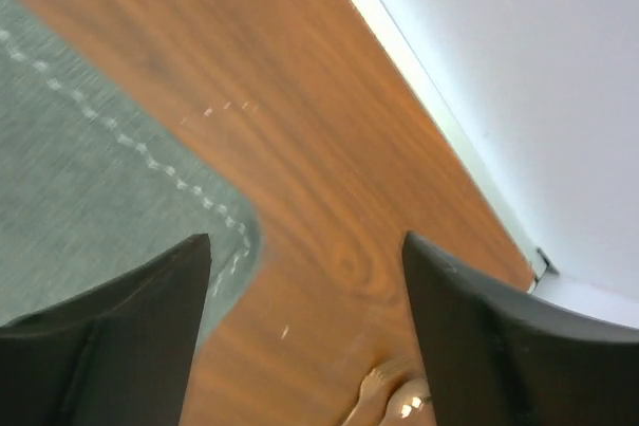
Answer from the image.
The gap between the jaw tips and the fork at (383, 374) is about 31 cm.
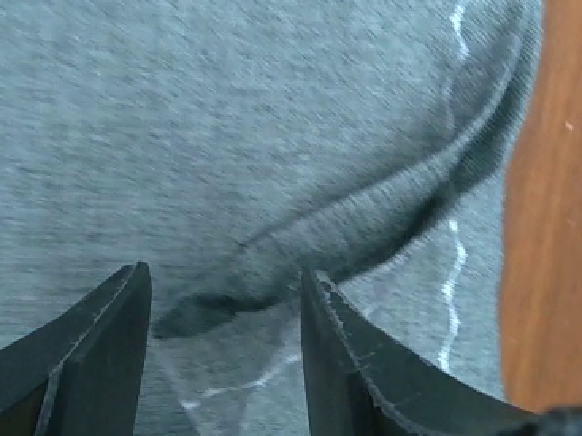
The gap between the jaw tips and the cloth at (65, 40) is about 8 cm.
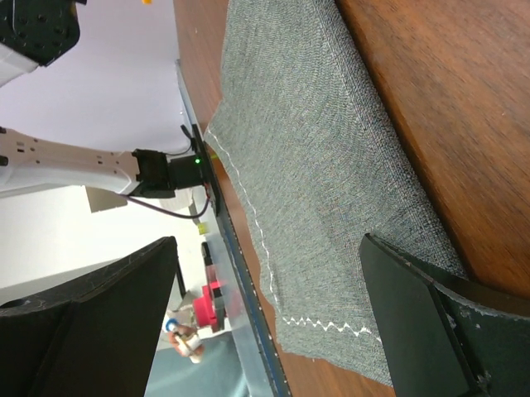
The gap between the jaw tips and the cloth at (301, 132) is about 7 cm.
